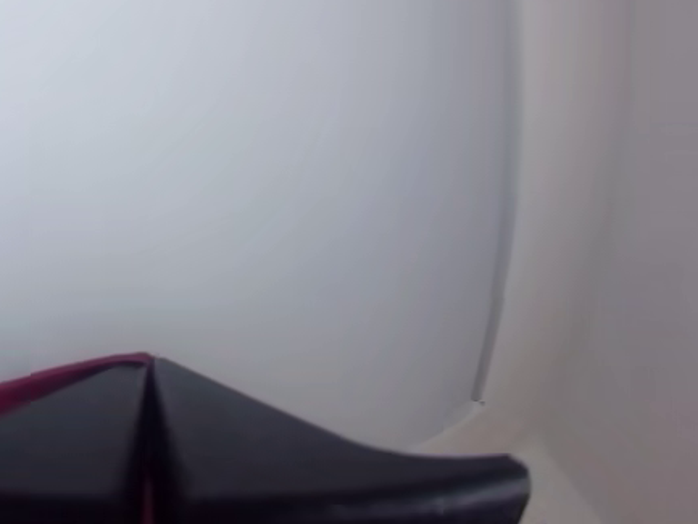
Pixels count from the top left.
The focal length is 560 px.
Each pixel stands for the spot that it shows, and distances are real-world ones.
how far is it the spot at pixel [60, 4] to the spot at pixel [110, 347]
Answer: 46.7 centimeters
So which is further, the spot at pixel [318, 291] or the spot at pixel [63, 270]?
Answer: The spot at pixel [318, 291]
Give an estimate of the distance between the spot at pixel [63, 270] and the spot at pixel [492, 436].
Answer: 142.1 centimeters
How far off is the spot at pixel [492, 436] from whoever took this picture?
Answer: 165.1 centimeters
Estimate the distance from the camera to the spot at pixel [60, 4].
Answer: 45.8 centimeters
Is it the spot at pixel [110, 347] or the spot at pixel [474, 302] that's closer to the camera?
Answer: The spot at pixel [110, 347]
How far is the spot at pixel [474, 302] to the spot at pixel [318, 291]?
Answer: 43.2 centimeters
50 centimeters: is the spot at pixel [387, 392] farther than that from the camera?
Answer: Yes
